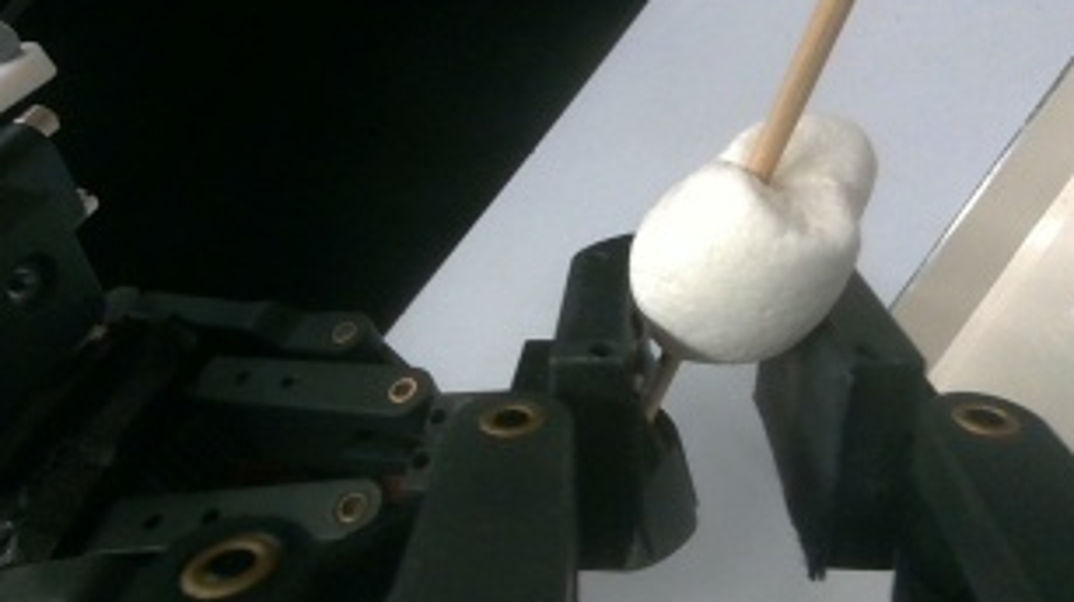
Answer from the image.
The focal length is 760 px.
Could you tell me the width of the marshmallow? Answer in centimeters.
2.0 cm.
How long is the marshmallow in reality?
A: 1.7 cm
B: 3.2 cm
B
